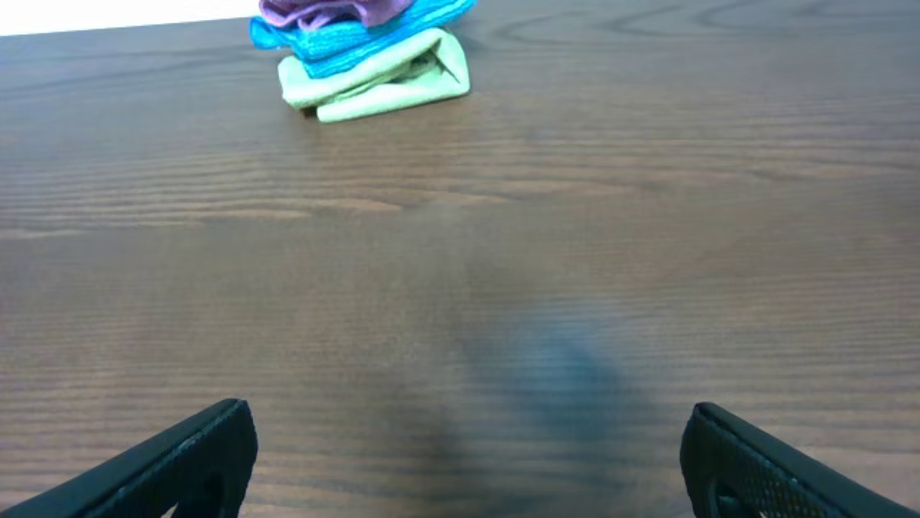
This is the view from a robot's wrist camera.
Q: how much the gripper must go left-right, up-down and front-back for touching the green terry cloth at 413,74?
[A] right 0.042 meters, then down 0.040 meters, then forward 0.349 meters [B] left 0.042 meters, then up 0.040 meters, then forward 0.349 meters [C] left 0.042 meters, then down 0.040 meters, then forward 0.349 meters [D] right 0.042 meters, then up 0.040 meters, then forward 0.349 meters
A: [B]
